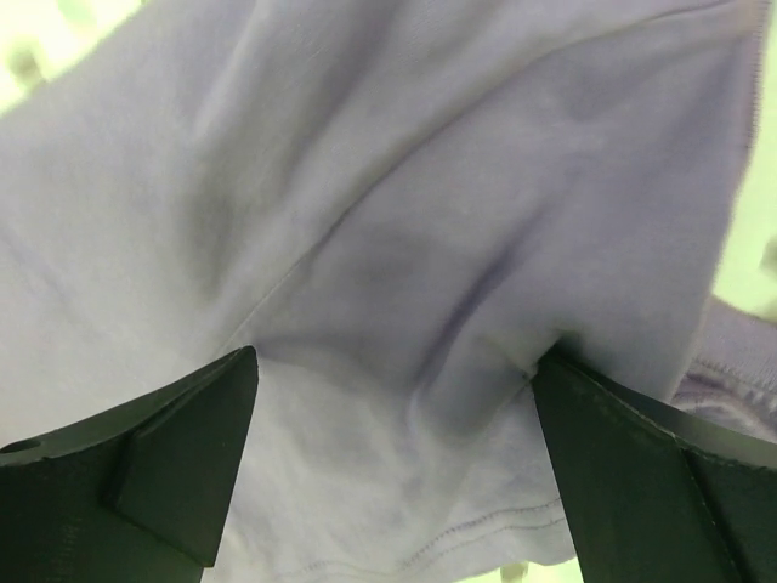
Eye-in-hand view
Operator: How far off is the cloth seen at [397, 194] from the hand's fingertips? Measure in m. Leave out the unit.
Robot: 0.05
